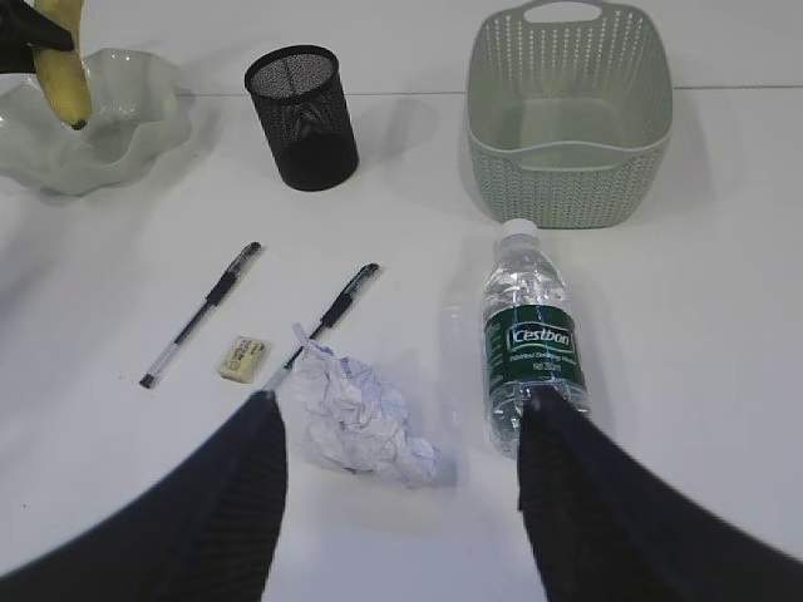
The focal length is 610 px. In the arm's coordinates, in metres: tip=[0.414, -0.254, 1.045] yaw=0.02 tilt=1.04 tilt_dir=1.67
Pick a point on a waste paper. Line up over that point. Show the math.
Waste paper: at (358, 420)
Spot straight below the gripper: (460, 600)
Offset right in the picture ≈ -0.052 m
Offset up in the picture ≈ 0.092 m
Picture right, in the arm's axes = (cos(yaw), sin(yaw)) = (cos(0.02), sin(0.02)) = (1.000, 0.020)
Picture up, in the arm's axes = (-sin(yaw), cos(yaw)) = (-0.020, 1.000)
Move = offset right × picture right + offset up × picture up = -0.052 × (1.000, 0.020) + 0.092 × (-0.020, 1.000) = (-0.054, 0.091) m
Target = tip + move = (0.414, -0.254) + (-0.054, 0.091) = (0.360, -0.163) m
Length of the move = √((-0.054)² + 0.091²) = 0.106 m
Lined up before the move (within 0.02 m)? 0.106 ≥ 0.02, so no
